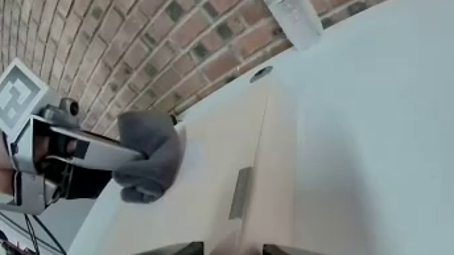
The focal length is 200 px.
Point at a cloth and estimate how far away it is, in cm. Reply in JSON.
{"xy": [149, 153], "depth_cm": 21.9}
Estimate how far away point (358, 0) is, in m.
0.318
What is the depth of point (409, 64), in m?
0.168
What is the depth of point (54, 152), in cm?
17.0
